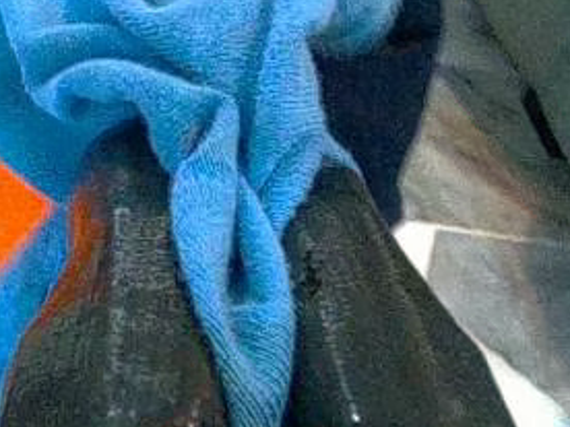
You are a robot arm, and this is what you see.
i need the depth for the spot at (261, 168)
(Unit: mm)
76 millimeters
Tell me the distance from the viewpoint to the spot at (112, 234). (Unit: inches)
2.7 inches
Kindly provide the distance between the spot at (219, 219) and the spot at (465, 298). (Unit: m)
0.904 meters
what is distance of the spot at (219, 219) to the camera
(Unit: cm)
6.8 centimeters
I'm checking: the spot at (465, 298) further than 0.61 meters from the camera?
Yes
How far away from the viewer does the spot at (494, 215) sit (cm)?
102.7 centimeters
